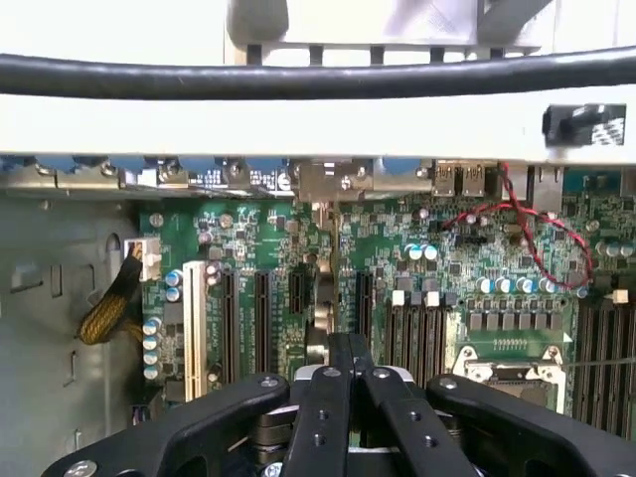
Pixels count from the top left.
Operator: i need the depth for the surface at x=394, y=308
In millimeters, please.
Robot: 238 mm
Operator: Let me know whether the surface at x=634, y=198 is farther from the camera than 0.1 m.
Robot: yes
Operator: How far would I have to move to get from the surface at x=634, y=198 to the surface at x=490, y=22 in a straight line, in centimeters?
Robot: 14.3 cm
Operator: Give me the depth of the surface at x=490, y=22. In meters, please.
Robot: 0.235 m
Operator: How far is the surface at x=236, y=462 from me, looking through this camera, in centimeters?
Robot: 9.8 cm
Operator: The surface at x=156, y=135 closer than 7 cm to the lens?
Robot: no
